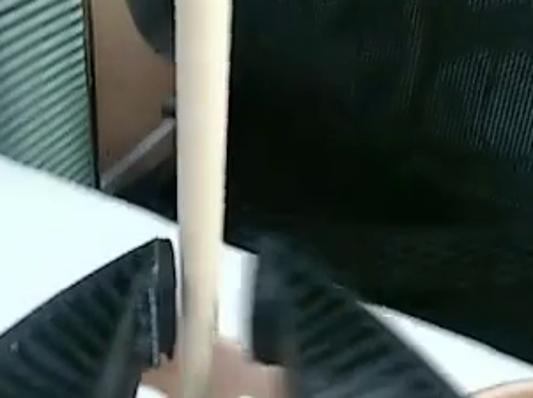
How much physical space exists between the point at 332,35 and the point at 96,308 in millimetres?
453

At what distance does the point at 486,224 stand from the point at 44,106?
0.74 meters

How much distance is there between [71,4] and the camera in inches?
43.07

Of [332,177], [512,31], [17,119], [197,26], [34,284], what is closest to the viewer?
[197,26]

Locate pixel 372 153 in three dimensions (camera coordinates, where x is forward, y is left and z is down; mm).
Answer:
(598, -79, -34)

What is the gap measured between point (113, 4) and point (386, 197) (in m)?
0.67

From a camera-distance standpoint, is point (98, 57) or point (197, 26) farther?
point (98, 57)

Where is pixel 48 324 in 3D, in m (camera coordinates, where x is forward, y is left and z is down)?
(0.109, 0.030, 0.017)

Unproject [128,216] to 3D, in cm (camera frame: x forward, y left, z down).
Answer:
(41.6, 7.2, 0.9)

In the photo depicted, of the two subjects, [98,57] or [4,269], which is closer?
[4,269]

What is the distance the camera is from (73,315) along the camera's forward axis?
112 mm

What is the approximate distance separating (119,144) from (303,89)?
77.9 centimetres

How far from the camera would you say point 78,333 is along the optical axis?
0.11 metres

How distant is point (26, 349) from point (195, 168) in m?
0.04

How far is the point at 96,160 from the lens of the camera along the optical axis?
1296 mm

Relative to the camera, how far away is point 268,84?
609mm

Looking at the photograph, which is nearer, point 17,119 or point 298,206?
point 298,206

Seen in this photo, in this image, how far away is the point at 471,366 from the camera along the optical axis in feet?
1.20

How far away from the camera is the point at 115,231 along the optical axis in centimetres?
40.7

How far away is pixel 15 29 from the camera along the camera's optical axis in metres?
1.03

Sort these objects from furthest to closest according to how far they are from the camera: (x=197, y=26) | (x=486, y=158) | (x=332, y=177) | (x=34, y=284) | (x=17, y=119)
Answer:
(x=17, y=119) → (x=332, y=177) → (x=486, y=158) → (x=34, y=284) → (x=197, y=26)

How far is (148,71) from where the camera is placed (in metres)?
1.29

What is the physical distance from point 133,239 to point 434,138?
249 mm
